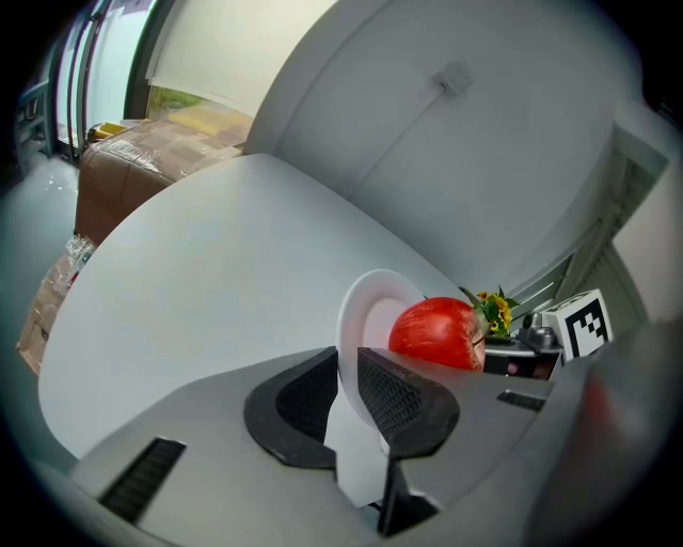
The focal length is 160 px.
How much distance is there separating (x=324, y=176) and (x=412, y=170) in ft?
0.95

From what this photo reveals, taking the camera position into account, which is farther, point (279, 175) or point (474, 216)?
point (474, 216)

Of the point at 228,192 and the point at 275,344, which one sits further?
the point at 228,192

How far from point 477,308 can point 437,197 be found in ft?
1.45

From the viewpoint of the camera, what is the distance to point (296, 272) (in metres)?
0.20

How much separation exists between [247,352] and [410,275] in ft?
1.34

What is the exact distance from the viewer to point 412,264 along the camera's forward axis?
48.4 centimetres

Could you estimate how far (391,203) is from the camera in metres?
0.55

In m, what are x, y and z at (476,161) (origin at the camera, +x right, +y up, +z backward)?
(0.471, 0.389, -0.406)

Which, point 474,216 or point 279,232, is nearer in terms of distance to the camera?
point 279,232

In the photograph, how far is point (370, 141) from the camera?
39.3 centimetres

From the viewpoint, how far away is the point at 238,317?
0.13 m

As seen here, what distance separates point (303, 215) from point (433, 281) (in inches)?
19.06

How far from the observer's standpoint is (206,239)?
0.485ft

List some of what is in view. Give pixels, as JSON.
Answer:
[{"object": "apple", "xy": [435, 333]}, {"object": "plate", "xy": [361, 319]}]

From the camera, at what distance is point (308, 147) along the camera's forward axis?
0.40m

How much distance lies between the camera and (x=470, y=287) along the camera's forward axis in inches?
41.88

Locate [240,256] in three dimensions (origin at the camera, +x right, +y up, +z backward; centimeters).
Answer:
(-11.7, 1.7, -16.6)
